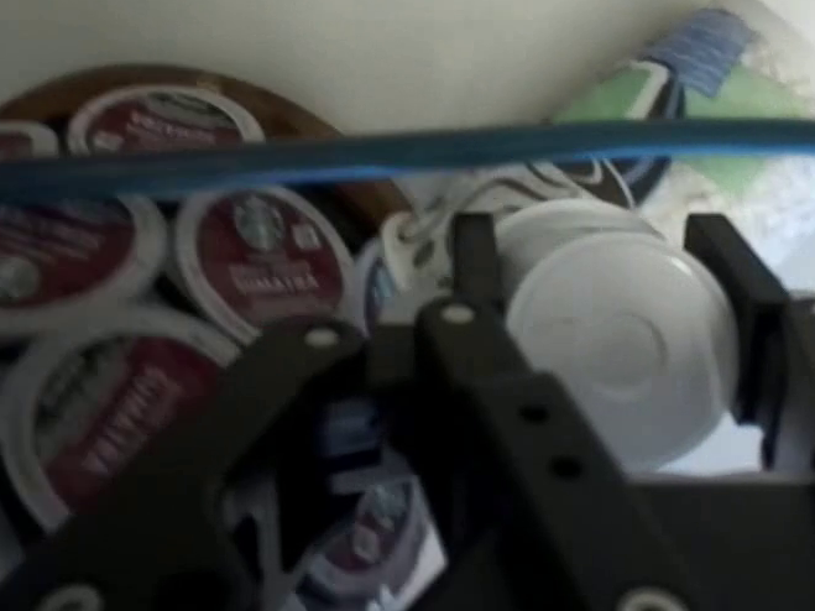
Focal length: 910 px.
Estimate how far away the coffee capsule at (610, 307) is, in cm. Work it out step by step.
True size: about 4.8 cm
Opposite edges: (521, 209), (717, 425)
Size in the image = sqrt((717 - 521)^2 + (425 - 209)^2) = 292 px
Depth = focal length * true size / size in the image = 910 * 4.8 / 292 = 15.0 cm
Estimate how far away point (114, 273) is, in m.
0.186
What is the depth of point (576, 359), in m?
0.143
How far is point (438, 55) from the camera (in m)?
0.277
